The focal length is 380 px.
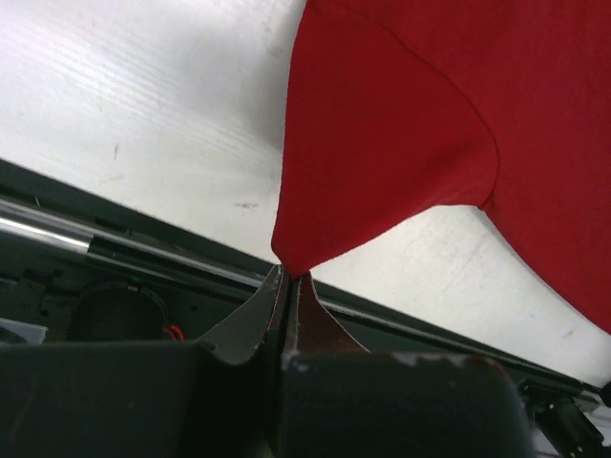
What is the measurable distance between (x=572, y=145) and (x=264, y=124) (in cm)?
26.2

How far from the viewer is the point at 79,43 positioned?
204 mm

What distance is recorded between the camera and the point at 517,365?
48.3cm

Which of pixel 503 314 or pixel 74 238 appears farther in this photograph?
pixel 503 314

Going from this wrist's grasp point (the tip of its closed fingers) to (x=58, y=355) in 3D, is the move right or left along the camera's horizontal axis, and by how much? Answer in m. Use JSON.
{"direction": "left", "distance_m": 0.017}

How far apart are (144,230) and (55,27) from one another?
13.2 centimetres

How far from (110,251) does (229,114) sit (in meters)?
0.134

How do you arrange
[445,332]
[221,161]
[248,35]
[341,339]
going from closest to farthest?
[341,339] → [248,35] → [221,161] → [445,332]

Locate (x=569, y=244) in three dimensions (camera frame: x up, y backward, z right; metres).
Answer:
(-0.011, -0.364, 0.261)

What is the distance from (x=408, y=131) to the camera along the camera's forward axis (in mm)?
268

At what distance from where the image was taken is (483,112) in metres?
0.281

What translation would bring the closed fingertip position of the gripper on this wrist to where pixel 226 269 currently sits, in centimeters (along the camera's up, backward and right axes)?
(-1.2, -15.5, -5.7)

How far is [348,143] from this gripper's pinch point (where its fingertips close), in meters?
0.140

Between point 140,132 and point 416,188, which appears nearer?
point 140,132

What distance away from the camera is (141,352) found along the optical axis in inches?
1.32

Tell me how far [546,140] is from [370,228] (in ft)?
0.557

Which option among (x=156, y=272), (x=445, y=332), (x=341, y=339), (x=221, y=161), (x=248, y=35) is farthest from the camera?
(x=445, y=332)

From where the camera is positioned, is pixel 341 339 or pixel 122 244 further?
pixel 122 244

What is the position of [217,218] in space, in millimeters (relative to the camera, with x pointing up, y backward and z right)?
(11, -279, -64)

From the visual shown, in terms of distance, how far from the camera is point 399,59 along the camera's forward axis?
24.7cm

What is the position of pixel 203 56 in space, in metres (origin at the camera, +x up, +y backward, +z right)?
(0.105, -0.221, -0.059)

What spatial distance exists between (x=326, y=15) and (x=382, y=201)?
0.423 ft

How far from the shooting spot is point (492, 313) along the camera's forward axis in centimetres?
41.2

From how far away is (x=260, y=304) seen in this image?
0.101 metres

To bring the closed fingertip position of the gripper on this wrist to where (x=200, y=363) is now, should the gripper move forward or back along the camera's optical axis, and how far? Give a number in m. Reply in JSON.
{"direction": "back", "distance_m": 0.112}

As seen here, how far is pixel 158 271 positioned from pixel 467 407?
0.944 feet

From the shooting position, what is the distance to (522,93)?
282 millimetres
